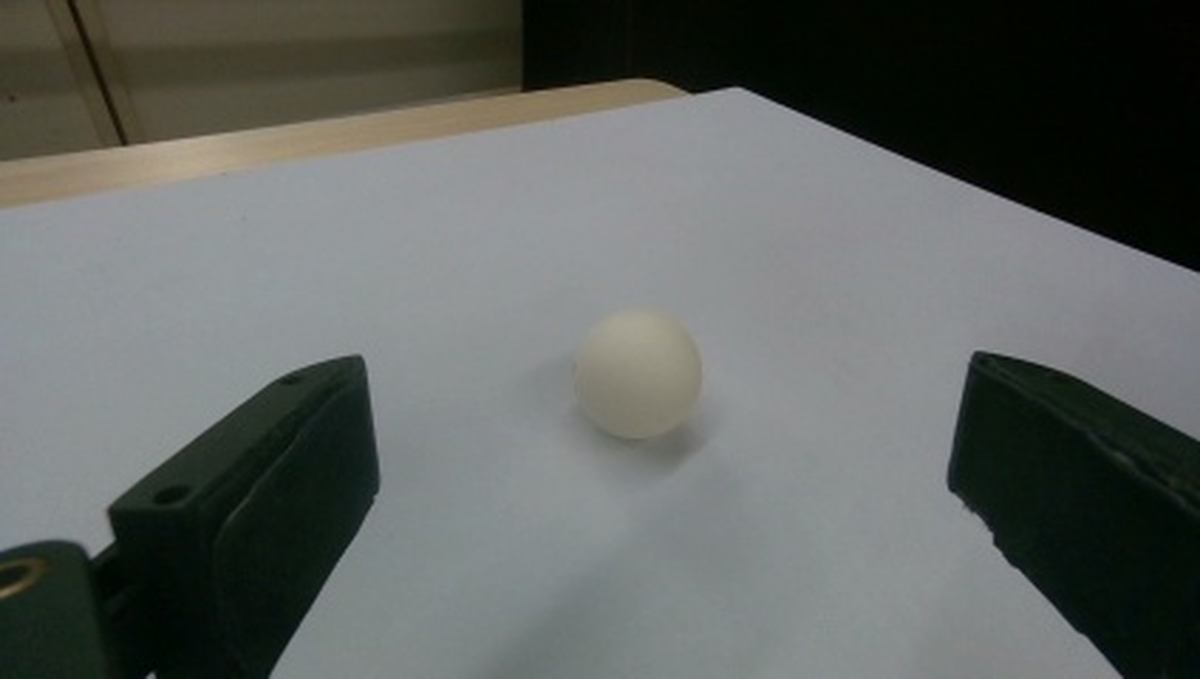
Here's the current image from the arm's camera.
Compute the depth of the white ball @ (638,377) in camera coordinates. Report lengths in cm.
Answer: About 17.6 centimeters.
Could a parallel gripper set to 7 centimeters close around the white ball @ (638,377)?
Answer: Yes.
